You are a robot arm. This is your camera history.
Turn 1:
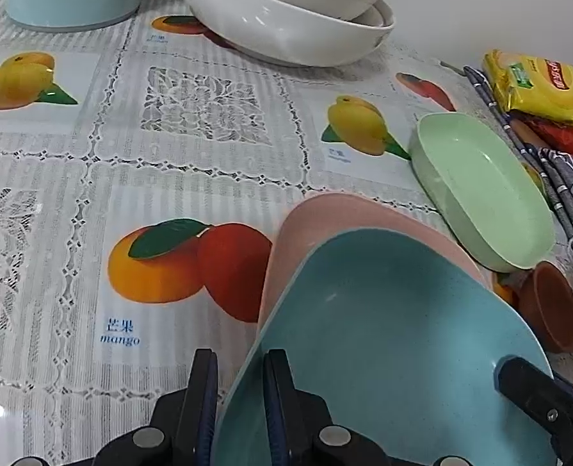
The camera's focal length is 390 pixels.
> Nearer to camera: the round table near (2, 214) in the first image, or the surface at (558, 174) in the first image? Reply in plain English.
In the depth comparison of the round table near (2, 214) in the first image and the surface at (558, 174) in the first image, the closer one is the round table near (2, 214) in the first image.
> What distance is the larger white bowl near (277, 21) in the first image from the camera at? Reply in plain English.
From the lens, the larger white bowl near (277, 21) in the first image is about 24.3 centimetres away.
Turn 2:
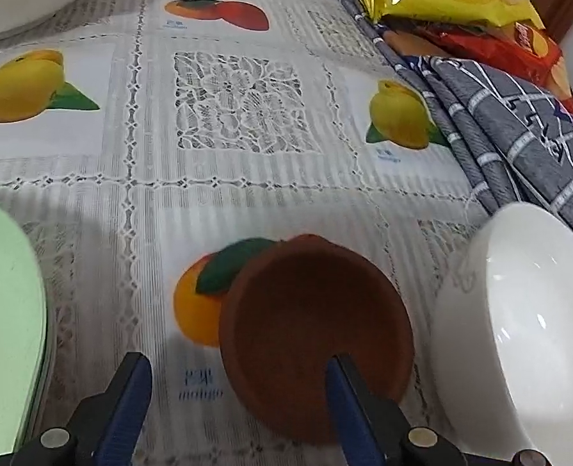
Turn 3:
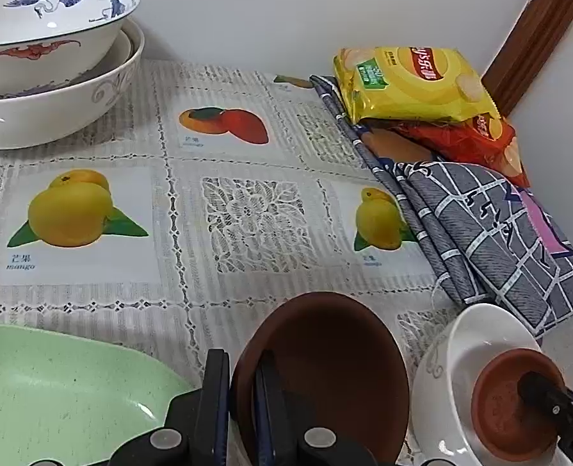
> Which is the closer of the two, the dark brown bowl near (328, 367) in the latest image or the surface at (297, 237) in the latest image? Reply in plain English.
Looking at the dark brown bowl near (328, 367) in the latest image and the surface at (297, 237) in the latest image, the camera sits closer to the dark brown bowl near (328, 367) in the latest image.
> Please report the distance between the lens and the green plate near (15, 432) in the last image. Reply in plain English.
The z-distance from the camera to the green plate near (15, 432) in the last image is 12.9 centimetres.
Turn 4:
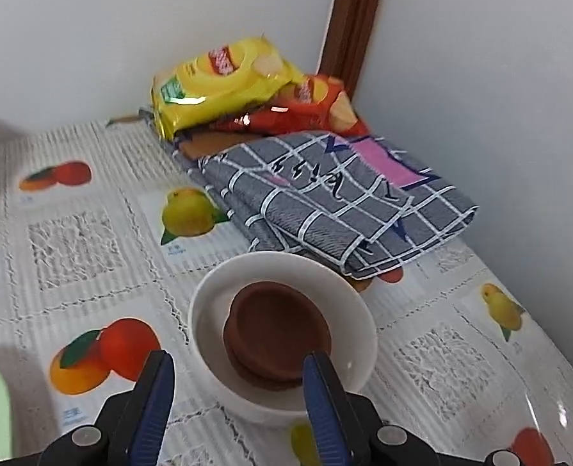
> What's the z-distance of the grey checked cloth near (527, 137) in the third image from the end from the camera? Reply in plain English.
The depth of the grey checked cloth near (527, 137) in the third image from the end is 21.5 centimetres.
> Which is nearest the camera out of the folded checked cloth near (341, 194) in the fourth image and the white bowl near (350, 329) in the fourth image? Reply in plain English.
The nearer to the camera, of the folded checked cloth near (341, 194) in the fourth image and the white bowl near (350, 329) in the fourth image, is the white bowl.
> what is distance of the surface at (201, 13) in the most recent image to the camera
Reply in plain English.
The surface at (201, 13) in the most recent image has a depth from the camera of 49.4 centimetres.
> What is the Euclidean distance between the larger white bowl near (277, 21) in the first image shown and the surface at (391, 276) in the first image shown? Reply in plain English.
Between the larger white bowl near (277, 21) in the first image shown and the surface at (391, 276) in the first image shown, the distance is 19.0 centimetres.
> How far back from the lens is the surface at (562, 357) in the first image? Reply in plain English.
The z-distance from the camera to the surface at (562, 357) in the first image is 25.4 centimetres.
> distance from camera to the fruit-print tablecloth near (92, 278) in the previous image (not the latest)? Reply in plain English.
The depth at the fruit-print tablecloth near (92, 278) in the previous image (not the latest) is 20.3 centimetres.
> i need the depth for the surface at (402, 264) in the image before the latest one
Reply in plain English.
The picture puts the surface at (402, 264) in the image before the latest one at a depth of 31.8 centimetres.
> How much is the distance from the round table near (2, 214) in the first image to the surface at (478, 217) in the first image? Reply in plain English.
distance from the round table near (2, 214) in the first image to the surface at (478, 217) in the first image is roughly 32.3 centimetres
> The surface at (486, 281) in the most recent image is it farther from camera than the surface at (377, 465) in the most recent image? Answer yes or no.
Yes
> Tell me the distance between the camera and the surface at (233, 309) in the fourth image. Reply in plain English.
The depth of the surface at (233, 309) in the fourth image is 23.8 centimetres.
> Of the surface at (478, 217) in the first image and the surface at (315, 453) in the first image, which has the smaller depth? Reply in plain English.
Of the surface at (478, 217) in the first image and the surface at (315, 453) in the first image, the camera is closer to the surface at (315, 453) in the first image.
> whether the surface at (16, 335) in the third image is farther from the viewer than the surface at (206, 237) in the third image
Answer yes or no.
No
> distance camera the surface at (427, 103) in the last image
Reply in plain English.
The distance from the camera to the surface at (427, 103) in the last image comes out to 57.7 centimetres.
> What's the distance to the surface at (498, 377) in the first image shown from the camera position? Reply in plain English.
By my estimate, the surface at (498, 377) in the first image shown is 14.9 centimetres from the camera.
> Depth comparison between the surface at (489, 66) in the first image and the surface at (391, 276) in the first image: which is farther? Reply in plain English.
When the surface at (489, 66) in the first image and the surface at (391, 276) in the first image are compared by camera distance, the farther is the surface at (489, 66) in the first image.
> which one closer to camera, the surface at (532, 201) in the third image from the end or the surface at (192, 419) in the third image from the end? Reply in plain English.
Between the surface at (532, 201) in the third image from the end and the surface at (192, 419) in the third image from the end, the lens is nearest to the surface at (192, 419) in the third image from the end.
